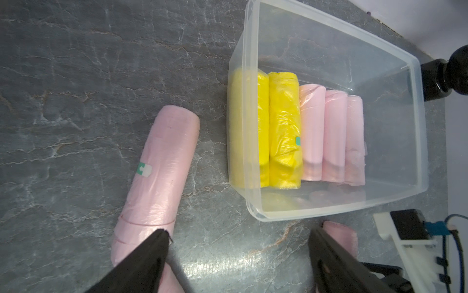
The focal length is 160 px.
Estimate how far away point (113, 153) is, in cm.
17.8
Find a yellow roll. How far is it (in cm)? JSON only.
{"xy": [285, 111], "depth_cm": 20.6}
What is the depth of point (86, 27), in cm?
17.5
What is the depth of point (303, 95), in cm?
22.7
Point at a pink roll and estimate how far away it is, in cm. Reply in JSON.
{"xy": [311, 92], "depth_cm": 23.0}
